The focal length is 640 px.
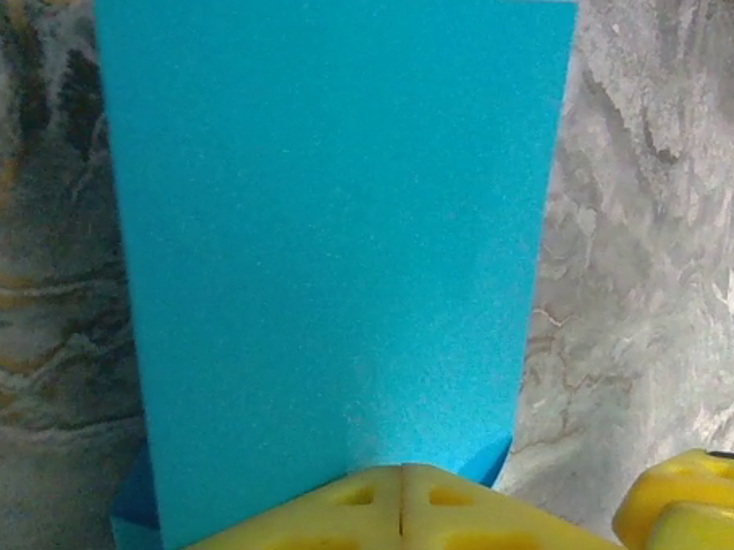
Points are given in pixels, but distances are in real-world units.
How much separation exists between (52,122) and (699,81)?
202 millimetres

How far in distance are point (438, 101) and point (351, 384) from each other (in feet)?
0.131

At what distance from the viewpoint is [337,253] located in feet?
0.252

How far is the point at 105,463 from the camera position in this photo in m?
0.076

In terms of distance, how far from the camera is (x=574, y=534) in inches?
2.71

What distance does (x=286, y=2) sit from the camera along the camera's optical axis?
0.206 feet

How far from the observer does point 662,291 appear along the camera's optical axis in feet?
0.731

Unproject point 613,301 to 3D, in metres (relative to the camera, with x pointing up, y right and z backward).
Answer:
(-0.008, 0.074, -0.189)

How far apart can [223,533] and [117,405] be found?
0.019m

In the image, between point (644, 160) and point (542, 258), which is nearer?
point (542, 258)

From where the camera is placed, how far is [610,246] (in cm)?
17.6

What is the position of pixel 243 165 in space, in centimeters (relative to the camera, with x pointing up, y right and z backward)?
(1.1, -1.2, -6.3)

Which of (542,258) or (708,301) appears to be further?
(708,301)

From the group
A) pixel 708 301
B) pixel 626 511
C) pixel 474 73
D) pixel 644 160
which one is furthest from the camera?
pixel 708 301

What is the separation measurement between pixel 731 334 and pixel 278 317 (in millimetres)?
332

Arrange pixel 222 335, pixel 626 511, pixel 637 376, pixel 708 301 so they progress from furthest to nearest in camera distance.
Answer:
pixel 708 301, pixel 637 376, pixel 626 511, pixel 222 335

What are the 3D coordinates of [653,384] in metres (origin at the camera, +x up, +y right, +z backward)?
(-0.042, 0.111, -0.241)

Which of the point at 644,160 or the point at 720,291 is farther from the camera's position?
the point at 720,291

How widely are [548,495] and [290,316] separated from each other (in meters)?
0.143

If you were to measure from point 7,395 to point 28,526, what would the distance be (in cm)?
1.6

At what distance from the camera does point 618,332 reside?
0.197 meters

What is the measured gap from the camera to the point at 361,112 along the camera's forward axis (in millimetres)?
75

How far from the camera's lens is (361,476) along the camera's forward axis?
8.6 cm
